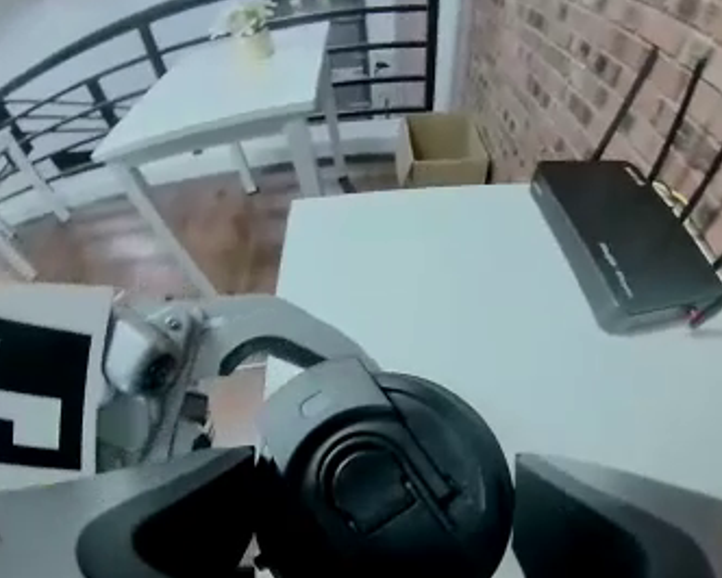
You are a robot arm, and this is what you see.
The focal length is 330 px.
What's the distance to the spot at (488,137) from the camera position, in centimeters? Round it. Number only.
122
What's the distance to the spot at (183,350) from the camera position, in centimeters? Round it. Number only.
14
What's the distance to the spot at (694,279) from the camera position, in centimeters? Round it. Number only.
26
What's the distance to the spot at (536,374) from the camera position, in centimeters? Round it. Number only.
28
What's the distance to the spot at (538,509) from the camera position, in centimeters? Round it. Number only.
6
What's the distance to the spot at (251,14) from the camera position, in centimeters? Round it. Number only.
76
